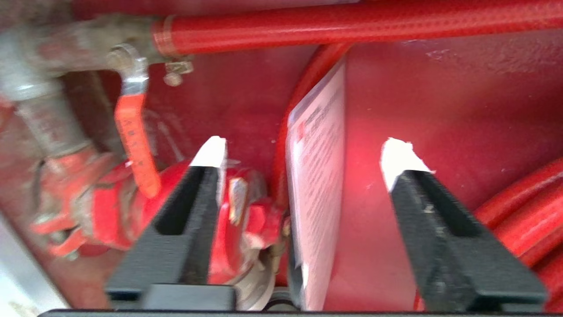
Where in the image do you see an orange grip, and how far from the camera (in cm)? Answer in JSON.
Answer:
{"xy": [134, 140], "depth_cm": 18.7}

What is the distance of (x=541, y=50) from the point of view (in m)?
0.199

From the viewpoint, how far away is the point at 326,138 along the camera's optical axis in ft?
0.662

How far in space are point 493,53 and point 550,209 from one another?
0.116 metres

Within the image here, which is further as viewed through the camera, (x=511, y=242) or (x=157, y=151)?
(x=157, y=151)

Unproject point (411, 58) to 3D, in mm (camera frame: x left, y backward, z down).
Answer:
(-103, -226, -81)

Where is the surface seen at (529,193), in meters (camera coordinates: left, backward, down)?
(-0.166, -0.188, 0.023)

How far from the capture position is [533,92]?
0.212 meters

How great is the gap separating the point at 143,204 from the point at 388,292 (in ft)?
0.987

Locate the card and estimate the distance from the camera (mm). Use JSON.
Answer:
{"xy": [316, 176], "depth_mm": 188}

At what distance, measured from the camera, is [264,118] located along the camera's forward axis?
282 mm

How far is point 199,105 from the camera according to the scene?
0.297m

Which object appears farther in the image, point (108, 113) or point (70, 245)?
point (108, 113)

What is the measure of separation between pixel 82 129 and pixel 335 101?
0.811 ft

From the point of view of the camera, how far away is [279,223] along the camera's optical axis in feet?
0.802

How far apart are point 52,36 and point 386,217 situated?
330mm

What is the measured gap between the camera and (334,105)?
217 millimetres

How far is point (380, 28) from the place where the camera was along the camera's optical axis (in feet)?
0.529

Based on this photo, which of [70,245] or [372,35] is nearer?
[372,35]
